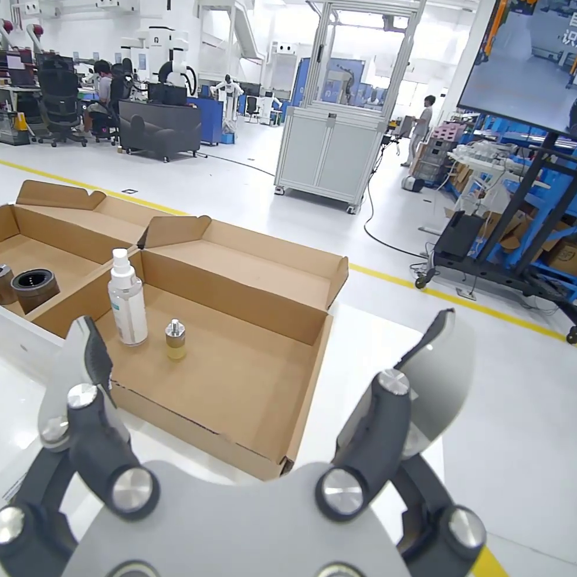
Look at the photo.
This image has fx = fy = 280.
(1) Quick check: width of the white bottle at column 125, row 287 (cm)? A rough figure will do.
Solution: That'd be about 4 centimetres.
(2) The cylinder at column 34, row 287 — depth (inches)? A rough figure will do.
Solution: Estimated at 14 inches.
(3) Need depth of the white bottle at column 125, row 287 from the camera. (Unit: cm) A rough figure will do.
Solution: It's 33 centimetres away.
